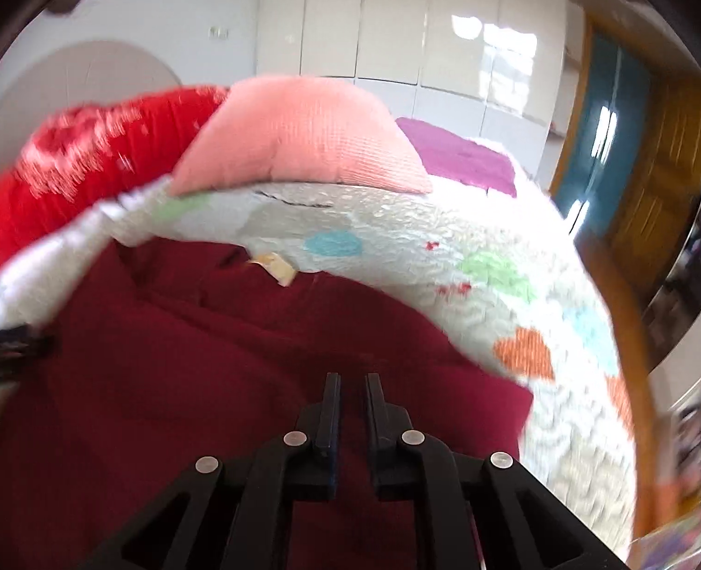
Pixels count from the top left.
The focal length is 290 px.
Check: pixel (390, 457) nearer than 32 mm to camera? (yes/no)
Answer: no
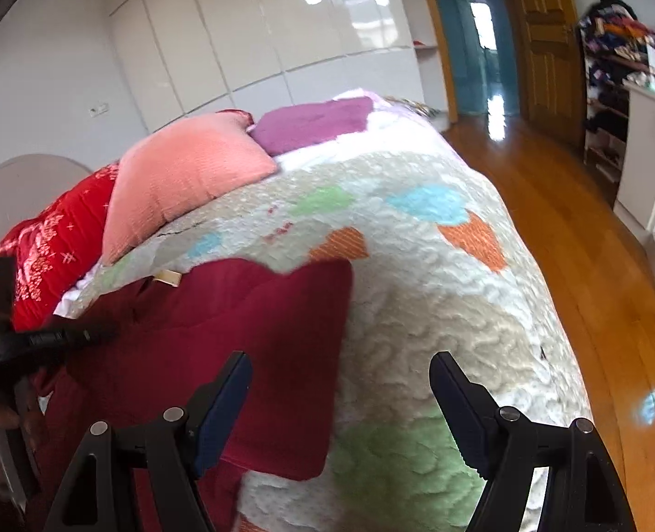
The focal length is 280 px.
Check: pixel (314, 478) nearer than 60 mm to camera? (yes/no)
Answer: no
